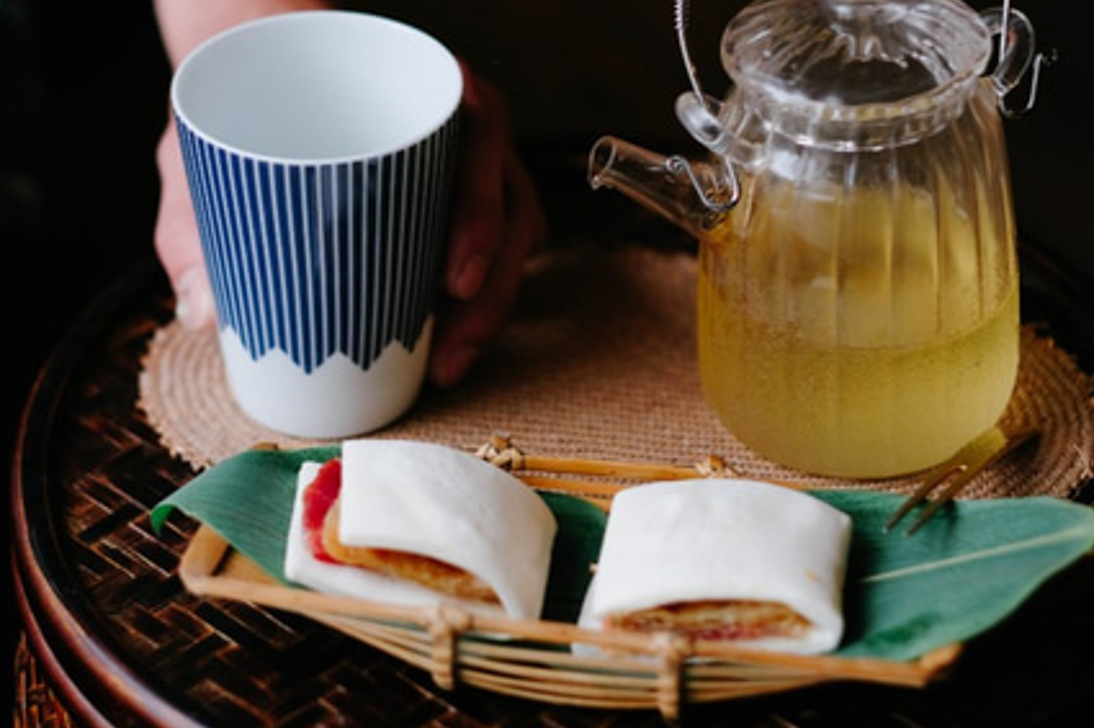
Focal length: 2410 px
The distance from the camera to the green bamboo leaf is 25.3 in.
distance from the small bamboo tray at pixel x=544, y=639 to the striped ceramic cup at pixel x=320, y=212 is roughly 5.6 in
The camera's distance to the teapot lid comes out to 26.2 in.
